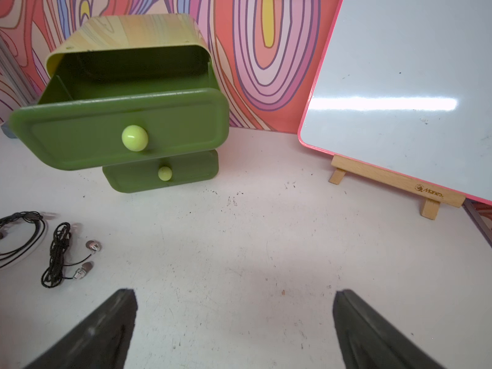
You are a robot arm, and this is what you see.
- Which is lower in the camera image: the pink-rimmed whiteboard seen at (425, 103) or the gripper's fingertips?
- In the camera image, the gripper's fingertips appear lower than the pink-rimmed whiteboard seen at (425, 103).
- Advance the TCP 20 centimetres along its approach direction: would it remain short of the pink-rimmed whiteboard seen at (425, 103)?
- yes
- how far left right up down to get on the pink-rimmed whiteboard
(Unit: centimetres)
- 29.7 centimetres right and 4.8 centimetres up to line up with the pink-rimmed whiteboard.
